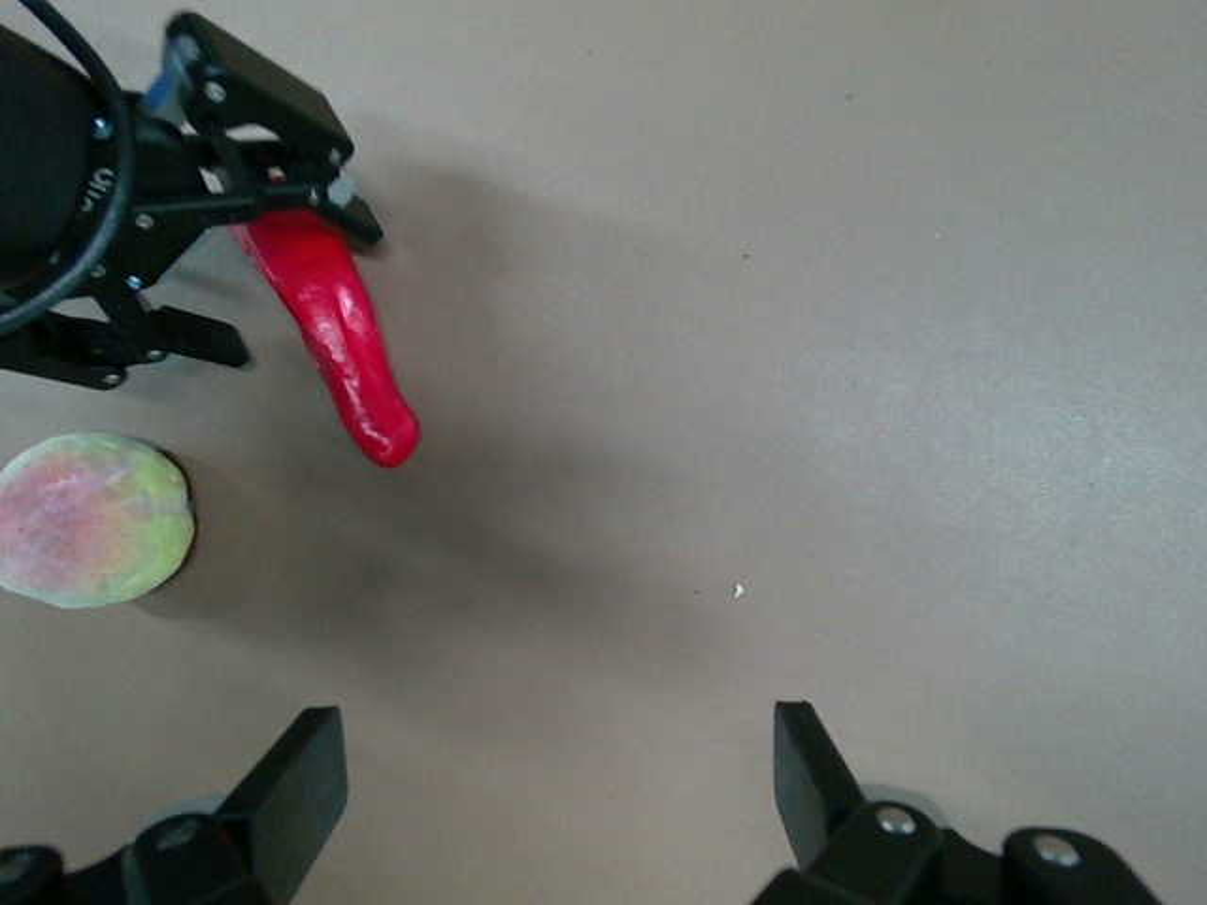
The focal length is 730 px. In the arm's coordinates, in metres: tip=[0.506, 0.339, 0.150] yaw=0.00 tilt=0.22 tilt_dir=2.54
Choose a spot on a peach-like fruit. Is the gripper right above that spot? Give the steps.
Peach-like fruit: at (91, 521)
Where the gripper would land: (645, 596)
Offset right in the image ~ -0.221 m
Offset up in the image ~ 0.036 m
Image right, in the arm's axes = (cos(yaw), sin(yaw)) = (cos(0.00), sin(0.00)) = (1.000, 0.000)
Image up, in the arm's axes = (-sin(yaw), cos(yaw)) = (0.000, 1.000)
Move = offset right * image right + offset up * image up = -0.221 * (1.000, 0.000) + 0.036 * (0.000, 1.000) = (-0.221, 0.036) m
Target = tip + move = (0.506, 0.339) + (-0.221, 0.036) = (0.285, 0.375) m
Length of the move = sqrt((-0.221)**2 + 0.036**2) = 0.224 m
Lined up (within 0.02 m)? 0.224 >= 0.02, so no
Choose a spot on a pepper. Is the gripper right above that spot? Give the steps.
Pepper: at (346, 342)
Where the gripper would land: (645, 596)
Offset right in the image ~ -0.121 m
Offset up in the image ~ 0.109 m
Image right, in the arm's axes = (cos(yaw), sin(yaw)) = (cos(0.00), sin(0.00)) = (1.000, 0.000)
Image up, in the arm's axes = (-sin(yaw), cos(yaw)) = (0.000, 1.000)
Move = offset right * image right + offset up * image up = -0.121 * (1.000, 0.000) + 0.109 * (0.000, 1.000) = (-0.121, 0.109) m
Target = tip + move = (0.506, 0.339) + (-0.121, 0.109) = (0.385, 0.448) m
Length of the move = sqrt((-0.121)**2 + 0.109**2) = 0.163 m
Lined up (within 0.02 m)? 0.163 >= 0.02, so no
